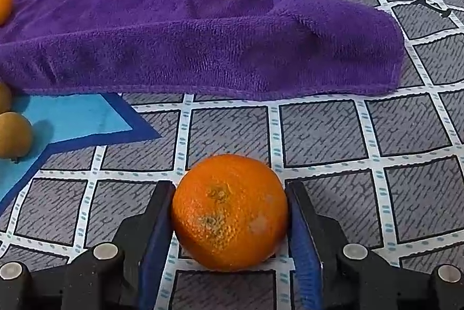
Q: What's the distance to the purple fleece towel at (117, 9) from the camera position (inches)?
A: 9.1 in
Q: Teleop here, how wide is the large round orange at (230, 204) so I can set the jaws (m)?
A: 0.037 m
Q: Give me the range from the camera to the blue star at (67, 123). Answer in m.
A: 0.168 m
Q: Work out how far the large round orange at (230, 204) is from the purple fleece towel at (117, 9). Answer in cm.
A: 19.4 cm
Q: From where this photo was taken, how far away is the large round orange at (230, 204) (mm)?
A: 95 mm
